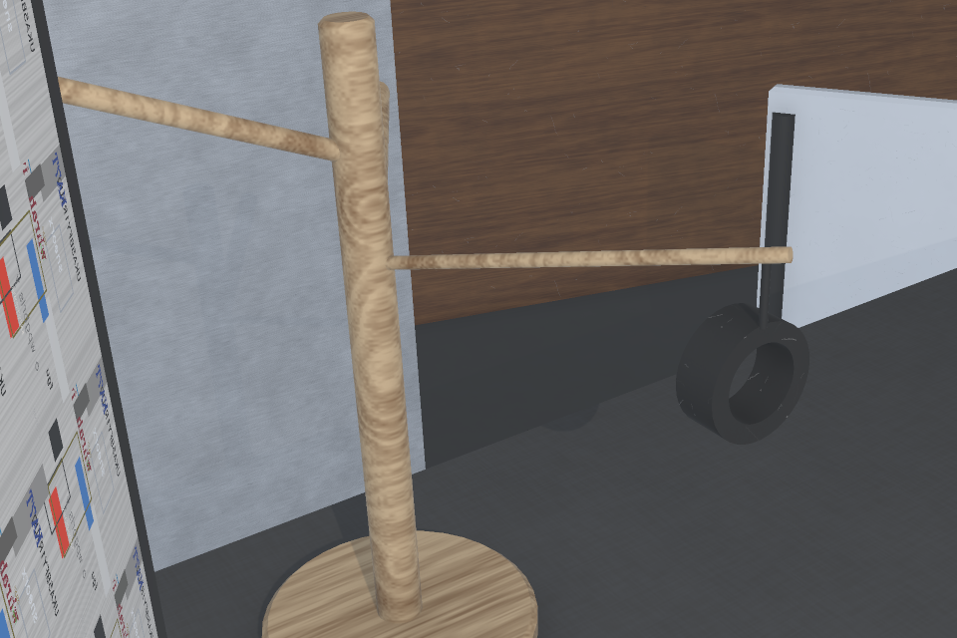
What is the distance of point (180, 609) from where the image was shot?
624 mm

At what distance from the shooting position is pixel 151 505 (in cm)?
189.6

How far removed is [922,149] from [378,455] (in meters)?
1.100

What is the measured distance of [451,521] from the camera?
68.0cm

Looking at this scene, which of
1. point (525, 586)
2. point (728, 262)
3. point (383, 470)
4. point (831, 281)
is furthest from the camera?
point (831, 281)

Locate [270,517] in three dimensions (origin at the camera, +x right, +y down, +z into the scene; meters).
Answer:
(-0.333, 0.318, 2.024)

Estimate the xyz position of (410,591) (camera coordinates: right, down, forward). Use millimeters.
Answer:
(-31, 125, 580)

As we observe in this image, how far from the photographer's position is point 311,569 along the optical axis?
0.625 m

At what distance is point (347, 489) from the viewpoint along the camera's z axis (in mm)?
2089

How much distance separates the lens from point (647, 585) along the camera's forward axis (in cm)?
62.4

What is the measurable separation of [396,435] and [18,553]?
0.299 m

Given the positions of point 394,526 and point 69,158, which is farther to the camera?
point 394,526

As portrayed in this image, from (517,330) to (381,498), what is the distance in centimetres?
230.2

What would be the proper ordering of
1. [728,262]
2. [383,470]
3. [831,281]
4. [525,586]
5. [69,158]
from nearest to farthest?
[69,158] → [728,262] → [383,470] → [525,586] → [831,281]

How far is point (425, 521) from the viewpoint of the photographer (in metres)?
0.681

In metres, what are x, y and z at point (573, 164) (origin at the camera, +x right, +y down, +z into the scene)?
(0.215, -0.347, 2.852)

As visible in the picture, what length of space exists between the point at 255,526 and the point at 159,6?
0.829 m

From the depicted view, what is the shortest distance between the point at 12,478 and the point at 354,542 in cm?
40.5

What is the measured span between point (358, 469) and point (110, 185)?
653 mm

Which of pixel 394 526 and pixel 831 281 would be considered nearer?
pixel 394 526

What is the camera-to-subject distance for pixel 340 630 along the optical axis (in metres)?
0.583

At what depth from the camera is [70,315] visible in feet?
0.940
